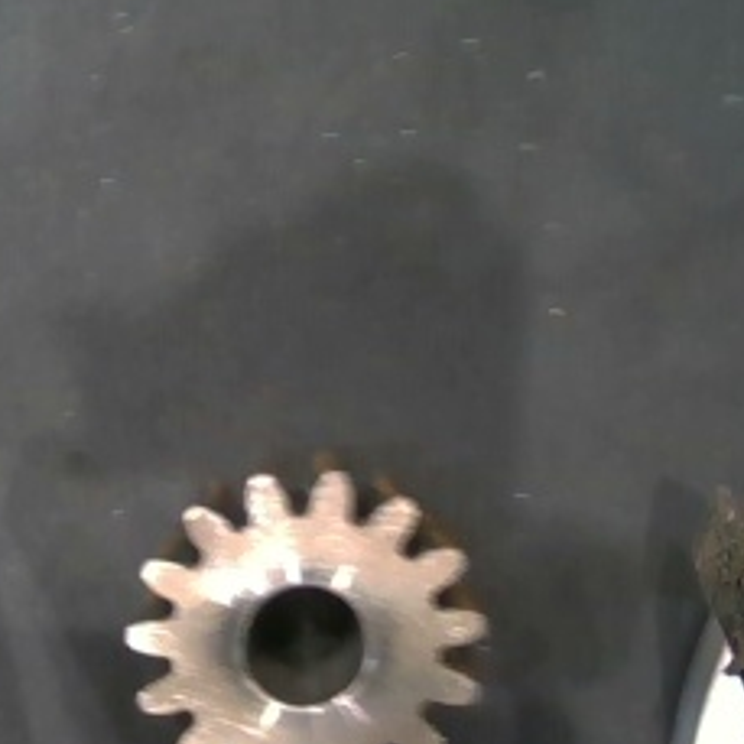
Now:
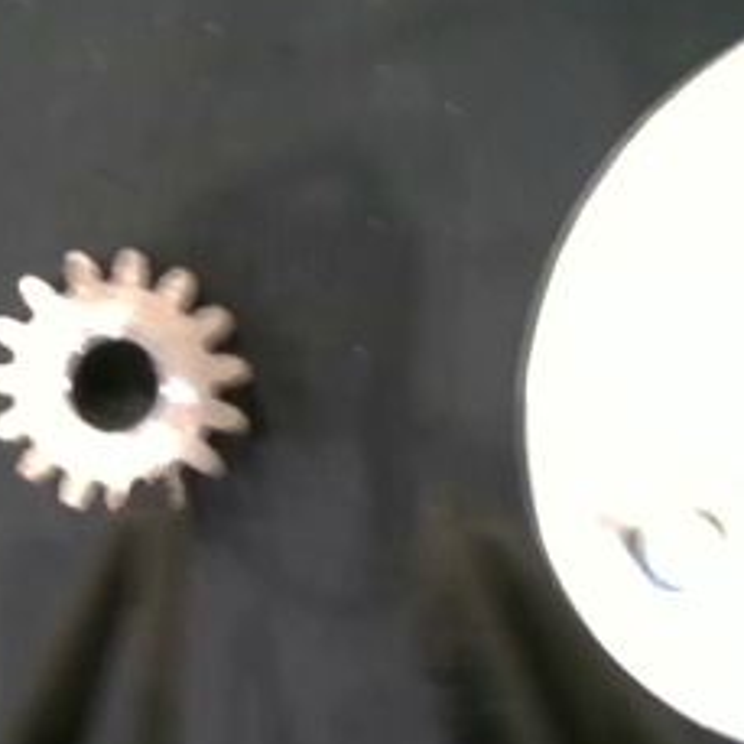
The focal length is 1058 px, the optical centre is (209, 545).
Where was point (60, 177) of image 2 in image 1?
[129, 400]
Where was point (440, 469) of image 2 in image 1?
out of view
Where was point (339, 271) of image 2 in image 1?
[469, 550]
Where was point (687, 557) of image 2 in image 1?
out of view
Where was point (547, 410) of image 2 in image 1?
out of view
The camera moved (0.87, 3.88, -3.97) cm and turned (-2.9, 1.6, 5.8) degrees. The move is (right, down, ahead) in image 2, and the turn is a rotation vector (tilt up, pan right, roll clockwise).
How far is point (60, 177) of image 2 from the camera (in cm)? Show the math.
Match in image 1: (129, 400)
Lens distortion: small
With the camera's turn undone = (129, 400) rotated by (2.9, -1.6, -5.8) degrees = (81, 355)
Shift in y = 355 - 177 = 178 px
Pixels from centre = 355 - 545 = -190 px
Depth = (focal length * move down - pixels from centre * move ahead) / shift = (1058 * 3.88 - (-190) * (-3.97)) / 178 = (4105.04 - 754.3) / 178 = 3350.74 / 178 = 18.8 cm
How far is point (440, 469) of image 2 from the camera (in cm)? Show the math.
Match in image 1: out of view, so can't triangulate
Depth: about 19.8 cm
